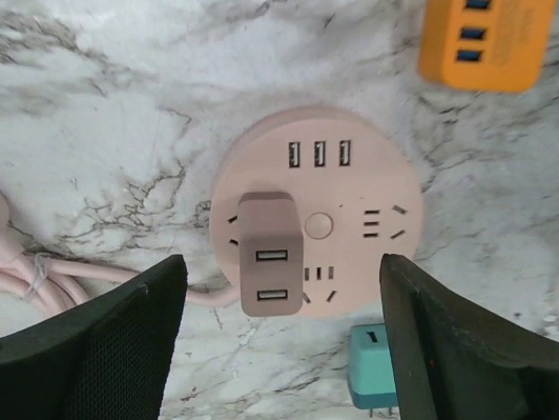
Prompt: camera to point (260, 219) distance pls
a: 5 inches
b: 7 inches
c: 4 inches
Response: b

Prompt: camera to point (103, 382) distance pls
a: 5 inches
b: 3 inches
Response: b

Prompt: camera to point (284, 214) distance pls
a: 31 inches
b: 8 inches
c: 15 inches
d: 4 inches
Response: b

Prompt: camera to point (142, 132) distance pls
a: 9 inches
b: 4 inches
Response: a

